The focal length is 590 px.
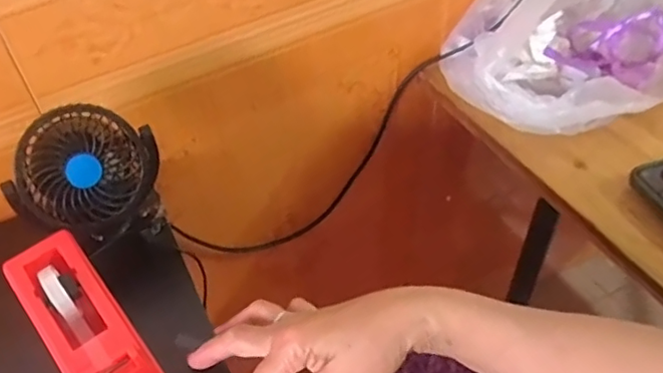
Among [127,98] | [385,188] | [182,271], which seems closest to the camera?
[182,271]

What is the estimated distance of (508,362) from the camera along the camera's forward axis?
1.254 ft

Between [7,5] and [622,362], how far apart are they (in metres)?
0.51

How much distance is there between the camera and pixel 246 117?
26.53 inches

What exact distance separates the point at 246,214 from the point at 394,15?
0.30 meters

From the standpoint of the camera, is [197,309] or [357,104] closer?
[197,309]

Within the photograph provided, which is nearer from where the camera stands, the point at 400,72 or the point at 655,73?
the point at 655,73

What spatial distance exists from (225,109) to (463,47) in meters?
0.28

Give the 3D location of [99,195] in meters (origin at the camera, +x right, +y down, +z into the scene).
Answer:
(-0.195, 0.007, 0.471)

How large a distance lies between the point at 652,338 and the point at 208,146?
47.3 centimetres

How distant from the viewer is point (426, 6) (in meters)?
0.69

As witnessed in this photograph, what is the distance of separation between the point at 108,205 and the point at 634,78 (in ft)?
1.71

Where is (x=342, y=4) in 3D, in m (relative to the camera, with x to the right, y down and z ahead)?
(0.008, -0.189, 0.627)

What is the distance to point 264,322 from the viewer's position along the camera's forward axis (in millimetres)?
421

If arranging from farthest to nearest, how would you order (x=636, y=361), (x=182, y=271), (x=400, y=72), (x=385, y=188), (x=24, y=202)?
1. (x=385, y=188)
2. (x=400, y=72)
3. (x=182, y=271)
4. (x=24, y=202)
5. (x=636, y=361)

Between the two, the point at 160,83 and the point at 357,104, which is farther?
the point at 357,104

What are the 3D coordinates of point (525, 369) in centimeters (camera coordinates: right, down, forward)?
(11.7, 11.3, 38.1)

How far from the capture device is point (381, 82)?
28.44 inches

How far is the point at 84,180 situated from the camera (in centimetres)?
45.7

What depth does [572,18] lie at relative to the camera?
2.252 feet

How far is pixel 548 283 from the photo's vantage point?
4.749 ft

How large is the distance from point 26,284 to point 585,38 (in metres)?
0.61

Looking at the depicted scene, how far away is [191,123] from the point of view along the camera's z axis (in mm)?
647
